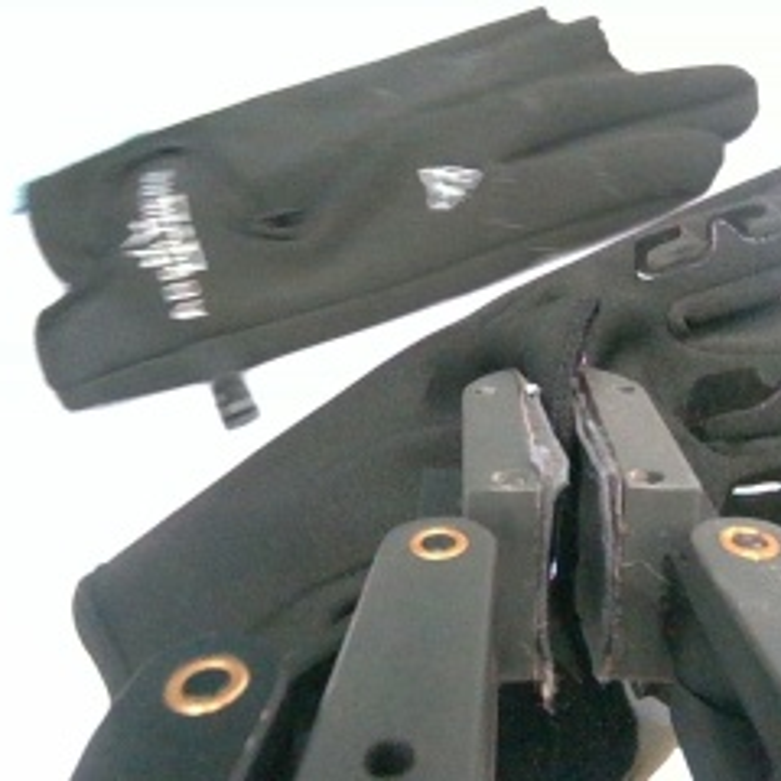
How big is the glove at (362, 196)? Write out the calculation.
Actual size ≈ 20.8 cm
Edges: (64, 296), (737, 72)
Apparent size = √((737 - 64)² + (296 - 72)²) = 709 px
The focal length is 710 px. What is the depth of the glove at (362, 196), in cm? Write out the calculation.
Depth = focal length · actual size / apparent size = 710 · 20.8 / 709 = 20.8 cm
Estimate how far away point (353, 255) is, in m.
0.195
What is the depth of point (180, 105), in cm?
24.5
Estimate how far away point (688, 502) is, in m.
0.075
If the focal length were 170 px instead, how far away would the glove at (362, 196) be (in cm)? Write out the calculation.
Depth = focal length · actual size / apparent size = 170 · 20.8 / 709 = 5.0 cm
